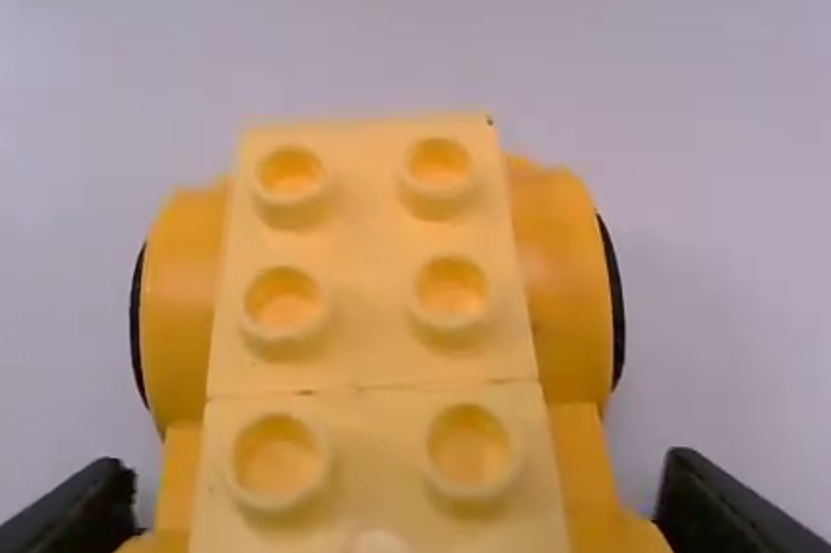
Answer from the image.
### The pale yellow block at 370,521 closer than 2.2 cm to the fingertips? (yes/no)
no

